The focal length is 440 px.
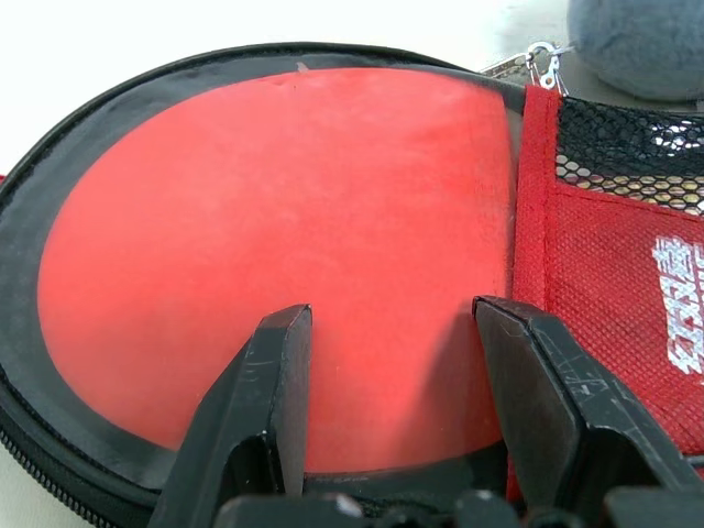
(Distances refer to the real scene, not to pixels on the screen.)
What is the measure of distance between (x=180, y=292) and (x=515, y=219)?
3.84 inches

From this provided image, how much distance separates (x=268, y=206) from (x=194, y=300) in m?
0.04

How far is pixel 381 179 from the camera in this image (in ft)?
0.47

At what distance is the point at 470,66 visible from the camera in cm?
18.1

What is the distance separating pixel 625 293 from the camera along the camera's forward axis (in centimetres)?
10.5

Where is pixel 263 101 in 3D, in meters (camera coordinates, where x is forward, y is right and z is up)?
(0.170, -0.035, 0.064)

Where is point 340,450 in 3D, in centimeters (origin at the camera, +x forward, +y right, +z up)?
(9.5, -0.3, -4.0)

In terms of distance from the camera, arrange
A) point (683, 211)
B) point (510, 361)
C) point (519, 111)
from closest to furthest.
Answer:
point (510, 361) → point (683, 211) → point (519, 111)

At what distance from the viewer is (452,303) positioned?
115 millimetres

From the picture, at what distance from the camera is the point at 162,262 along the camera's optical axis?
0.411 ft

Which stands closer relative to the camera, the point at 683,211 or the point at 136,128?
the point at 683,211

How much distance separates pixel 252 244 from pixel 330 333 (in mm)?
38

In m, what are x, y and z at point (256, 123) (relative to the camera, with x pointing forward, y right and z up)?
(0.162, -0.036, 0.053)

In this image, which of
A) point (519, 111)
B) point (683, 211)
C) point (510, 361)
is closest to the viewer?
point (510, 361)

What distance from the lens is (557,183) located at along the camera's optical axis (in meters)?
0.13

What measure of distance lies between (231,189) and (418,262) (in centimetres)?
6.6

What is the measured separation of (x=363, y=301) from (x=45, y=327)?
3.22 inches

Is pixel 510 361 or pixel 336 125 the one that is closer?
pixel 510 361

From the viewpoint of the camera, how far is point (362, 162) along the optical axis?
14.9 cm

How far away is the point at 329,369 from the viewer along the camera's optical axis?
0.347 feet

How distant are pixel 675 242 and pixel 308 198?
0.10m

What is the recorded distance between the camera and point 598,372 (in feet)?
0.22

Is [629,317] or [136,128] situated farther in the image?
[136,128]
